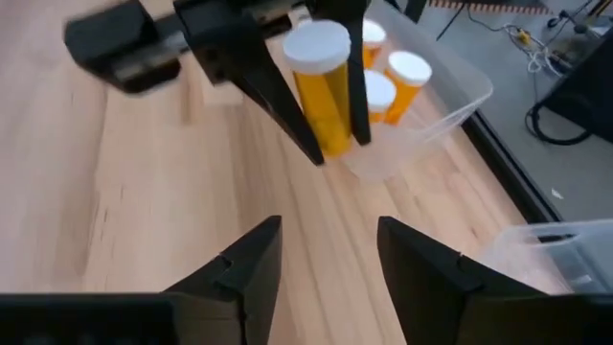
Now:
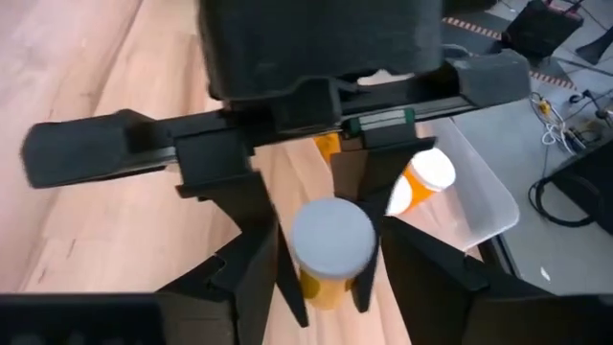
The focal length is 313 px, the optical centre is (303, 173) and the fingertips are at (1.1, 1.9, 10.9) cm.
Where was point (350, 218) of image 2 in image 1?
[331, 32]
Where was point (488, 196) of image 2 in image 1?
[458, 80]
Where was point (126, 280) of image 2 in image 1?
[174, 218]
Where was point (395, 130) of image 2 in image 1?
out of view
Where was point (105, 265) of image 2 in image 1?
[153, 202]
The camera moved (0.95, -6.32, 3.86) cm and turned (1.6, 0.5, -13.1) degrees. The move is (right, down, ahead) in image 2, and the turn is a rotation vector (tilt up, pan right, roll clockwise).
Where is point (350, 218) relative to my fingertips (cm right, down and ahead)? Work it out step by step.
Match in image 1: (331, 32)
Lens distortion: small
Corrected for the turn = (331, 32) rotated by (-1.6, -0.5, 13.1) degrees = (358, 52)
Disparity in y = 52 - 218 = -166 px
Pixels from centre = 52 - 173 = -121 px
Depth = (focal length * move down - pixels from centre * move ahead) / disparity = (313 * (-6.32) - (-121) * 3.86) / (-166) = (-1978.16 - (-467.06)) / (-166) = -1511.1 / (-166) = 9.1 cm
Right of the camera = (x - centre x) * depth / focal length = (350 - 303) * 9.1 / 313 = 1.4 cm
Down from the camera = (y - centre y) * depth / focal length = (218 - 173) * 9.1 / 313 = 1.3 cm
Offset = (right, down, depth) - fingertips = (1.4, 1.3, 9.1) - (1.1, 1.9, 10.9) = (0.3, -0.6, -1.8) cm
Between the fingers? maybe
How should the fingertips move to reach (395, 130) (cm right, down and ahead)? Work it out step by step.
Match in image 1: out of view, so can't triangulate
Estimated depth ~ 11.7 cm
Right of the camera = (x - centre x) * depth / focal length = (395 - 303) * 11.7 / 313 = 3.4 cm
Down from the camera = (y - centre y) * depth / focal length = (130 - 173) * 11.7 / 313 = -1.6 cm
Offset = (right, down, depth) - fingertips = (3.4, -1.6, 11.7) - (1.1, 1.9, 10.9) = (2.3, -3.5, 0.8) cm
Between the fingers? no
